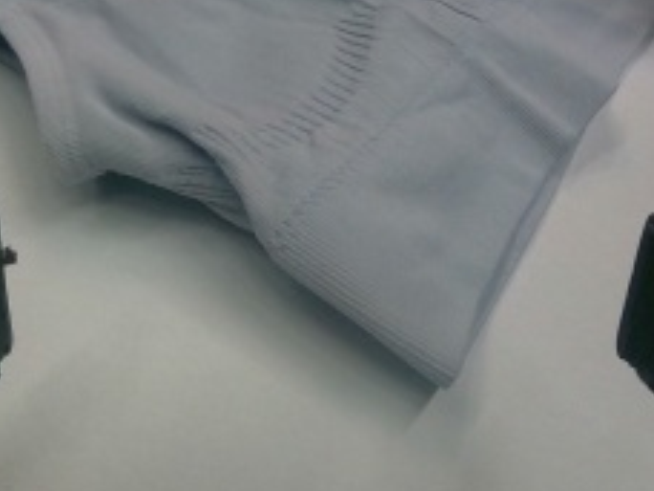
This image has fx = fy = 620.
Query: Distance of the point at [147, 70] from camera < 530 millimeters?
a: Yes
b: No
Result: a
Query: What's the depth to the point at [560, 420]?
a: 172 millimeters
b: 254 millimeters
c: 555 millimeters
d: 375 millimeters
Result: a
Query: What is the true 3D distance from the point at [41, 380] to the point at [147, 70]?
a: 253 millimeters
b: 1161 millimeters
c: 118 millimeters
d: 542 millimeters
Result: c
Query: How far from the camera would you say the point at [110, 397] is?
a: 101 millimeters
b: 161 millimeters
Result: b
